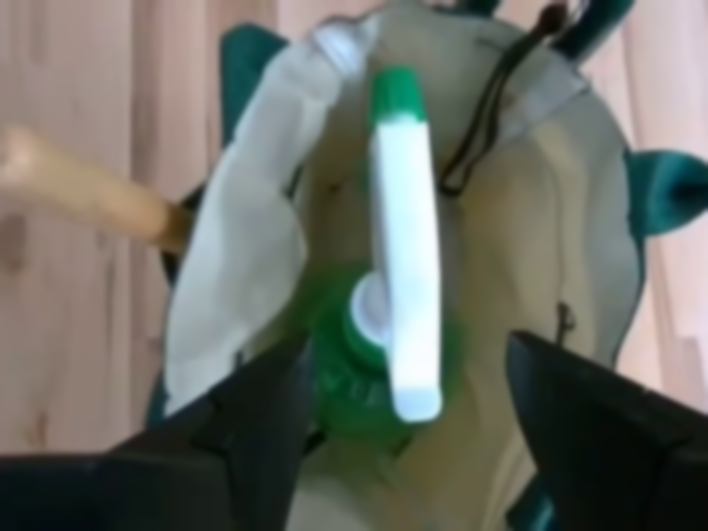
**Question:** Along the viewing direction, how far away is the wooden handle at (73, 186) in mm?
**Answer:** 120

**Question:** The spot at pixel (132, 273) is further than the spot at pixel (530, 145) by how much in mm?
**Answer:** 121

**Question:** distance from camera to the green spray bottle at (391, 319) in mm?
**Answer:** 125

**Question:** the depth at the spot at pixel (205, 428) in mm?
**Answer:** 63

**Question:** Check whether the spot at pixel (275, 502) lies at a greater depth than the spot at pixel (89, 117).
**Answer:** No.

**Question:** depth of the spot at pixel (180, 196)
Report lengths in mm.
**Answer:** 283

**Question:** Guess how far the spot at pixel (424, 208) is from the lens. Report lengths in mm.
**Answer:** 122

